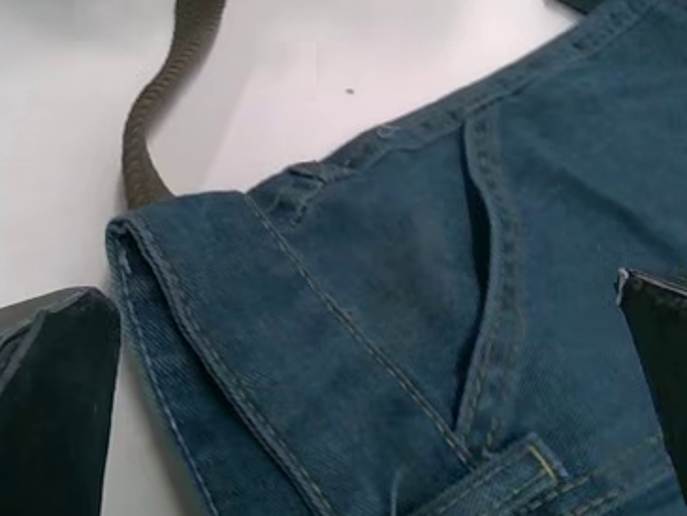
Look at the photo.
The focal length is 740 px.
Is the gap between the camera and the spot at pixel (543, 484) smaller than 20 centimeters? Yes.
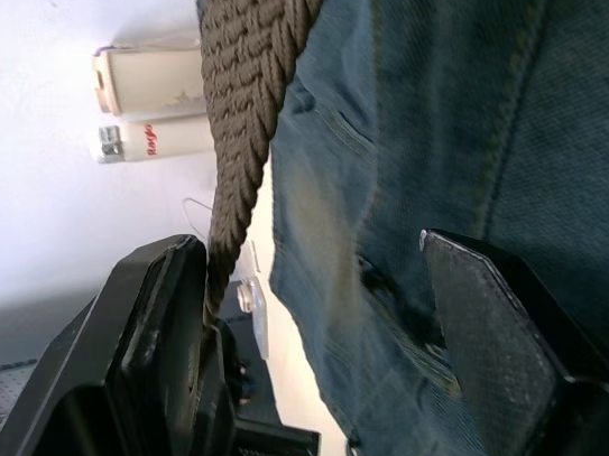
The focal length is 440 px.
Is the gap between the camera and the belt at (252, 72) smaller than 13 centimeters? Yes.
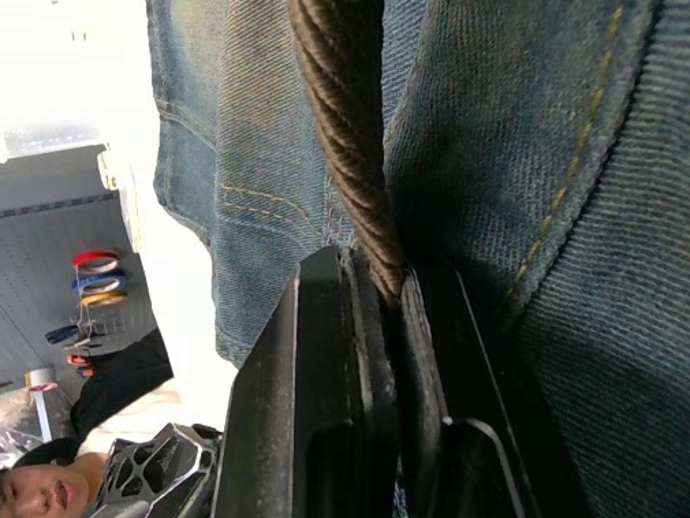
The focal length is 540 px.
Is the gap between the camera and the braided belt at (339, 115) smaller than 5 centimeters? No.
